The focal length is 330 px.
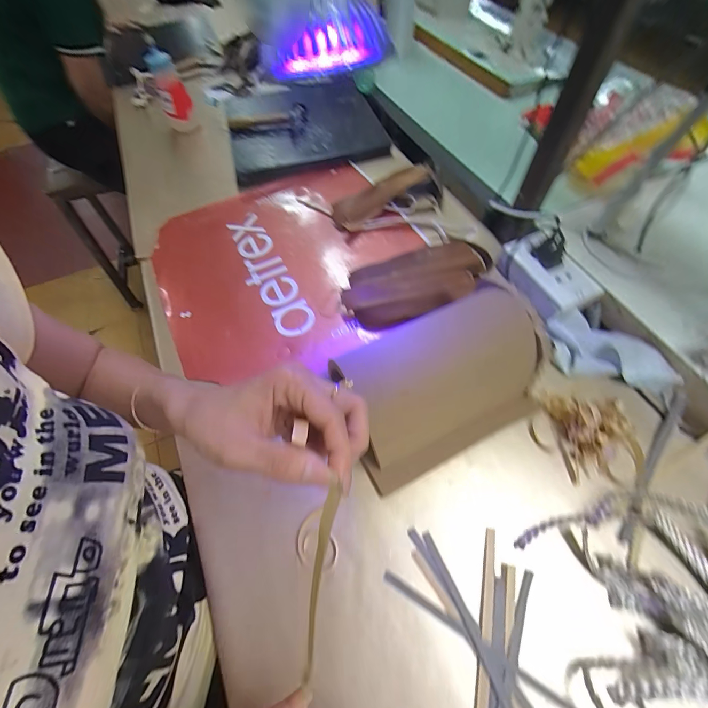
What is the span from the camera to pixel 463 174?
58.7 centimetres

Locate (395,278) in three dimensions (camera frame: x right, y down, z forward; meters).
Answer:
(0.057, -0.103, 0.452)

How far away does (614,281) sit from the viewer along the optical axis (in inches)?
17.24

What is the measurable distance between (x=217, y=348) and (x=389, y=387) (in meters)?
0.259

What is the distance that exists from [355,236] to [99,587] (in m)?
0.498

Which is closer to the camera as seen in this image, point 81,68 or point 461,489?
point 461,489

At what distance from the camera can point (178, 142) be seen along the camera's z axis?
2.540ft

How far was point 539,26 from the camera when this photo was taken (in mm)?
747

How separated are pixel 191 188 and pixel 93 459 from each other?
2.737ft

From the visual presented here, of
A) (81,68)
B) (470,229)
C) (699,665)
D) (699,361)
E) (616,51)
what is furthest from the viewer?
(81,68)

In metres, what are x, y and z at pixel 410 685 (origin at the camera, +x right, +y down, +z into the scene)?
(0.046, 0.273, 0.273)

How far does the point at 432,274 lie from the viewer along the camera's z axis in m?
0.450

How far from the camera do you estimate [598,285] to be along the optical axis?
433mm

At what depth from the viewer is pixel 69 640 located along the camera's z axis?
0.546 ft

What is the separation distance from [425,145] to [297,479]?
2.775 ft

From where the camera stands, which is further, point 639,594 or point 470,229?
point 470,229

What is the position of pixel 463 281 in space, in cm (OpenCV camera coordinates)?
(15.1, -10.1, 45.6)

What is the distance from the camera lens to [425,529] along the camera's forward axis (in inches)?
12.97

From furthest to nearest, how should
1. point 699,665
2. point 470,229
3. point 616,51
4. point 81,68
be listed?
1. point 81,68
2. point 470,229
3. point 616,51
4. point 699,665

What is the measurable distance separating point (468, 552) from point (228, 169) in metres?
0.885

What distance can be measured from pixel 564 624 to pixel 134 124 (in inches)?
48.39

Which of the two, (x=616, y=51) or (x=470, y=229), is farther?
(x=470, y=229)

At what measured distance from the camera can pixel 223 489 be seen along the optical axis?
35.1cm
